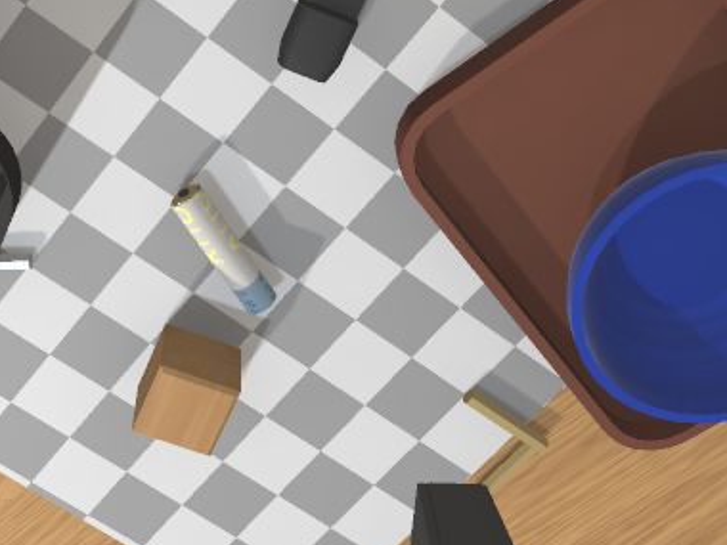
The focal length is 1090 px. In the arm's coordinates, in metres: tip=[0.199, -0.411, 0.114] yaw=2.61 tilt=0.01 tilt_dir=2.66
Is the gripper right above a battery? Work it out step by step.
Battery: pixel (222, 249)
Spot straight below the gripper: (193, 83)
Gap right in the image ≈ 0.010 m
Gap up in the image ≈ -0.048 m
Image right, in the arm's axes = (cos(yaw), sin(yaw)) = (cos(2.61), sin(2.61)) = (-0.862, 0.507)
Image up, in the arm's axes = (-sin(yaw), cos(yaw)) = (-0.507, -0.862)
Move = gap right · image right + gap up · image up = 0.010 · (-0.862, 0.507) + (-0.048) · (-0.507, -0.862) = (0.016, 0.046) m
Goal = tip + move = (0.199, -0.411) + (0.016, 0.046) = (0.215, -0.365) m
Length of the move = √(0.016² + 0.046²) = 0.049 m
Lined up (within 0.02 m)? 0.049 ≥ 0.02, so no
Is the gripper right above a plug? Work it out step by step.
Plug: pixel (324, 23)
Spot straight below the gripper: (193, 83)
Gap right in the image ≈ 0.035 m
Gap up in the image ≈ 0.023 m
Image right, in the arm's axes = (cos(yaw), sin(yaw)) = (cos(2.61), sin(2.61)) = (-0.862, 0.507)
Image up, in the arm's axes = (-sin(yaw), cos(yaw)) = (-0.507, -0.862)
Move = gap right · image right + gap up · image up = 0.035 · (-0.862, 0.507) + 0.023 · (-0.507, -0.862) = (-0.042, -0.002) m
Goal = tip + move = (0.199, -0.411) + (-0.042, -0.002) = (0.157, -0.413) m
Length of the move = √((-0.042)² + (-0.002)²) = 0.042 m
Lined up (within 0.02 m)? 0.042 ≥ 0.02, so no
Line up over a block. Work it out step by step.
Block: pixel (188, 391)
Spot straight below the gripper: (193, 83)
Gap right in the image ≈ 0.001 m
Gap up in the image ≈ -0.087 m
Image right, in the arm's axes = (cos(yaw), sin(yaw)) = (cos(2.61), sin(2.61)) = (-0.862, 0.507)
Image up, in the arm's axes = (-sin(yaw), cos(yaw)) = (-0.507, -0.862)
Move = gap right · image right + gap up · image up = 0.001 · (-0.862, 0.507) + (-0.087) · (-0.507, -0.862) = (0.043, 0.076) m
Goal = tip + move = (0.199, -0.411) + (0.043, 0.076) = (0.242, -0.335) m
Length of the move = √(0.043² + 0.076²) = 0.087 m
Lined up before moving (within 0.02 m)? 0.087 ≥ 0.02, so no
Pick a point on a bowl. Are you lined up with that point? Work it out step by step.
Bowl: pixel (720, 285)
Spot straight below the gripper: (193, 83)
Gap right in the image ≈ 0.161 m
Gap up in the image ≈ -0.057 m
Image right, in the arm's axes = (cos(yaw), sin(yaw)) = (cos(2.61), sin(2.61)) = (-0.862, 0.507)
Image up, in the arm's axes = (-sin(yaw), cos(yaw)) = (-0.507, -0.862)
Move = gap right · image right + gap up · image up = 0.161 · (-0.862, 0.507) + (-0.057) · (-0.507, -0.862) = (-0.110, 0.131) m
Goal = tip + move = (0.199, -0.411) + (-0.110, 0.131) = (0.089, -0.280) m
Length of the move = √((-0.110)² + 0.131²) = 0.171 m
Lined up (within 0.02 m)? 0.171 ≥ 0.02, so no
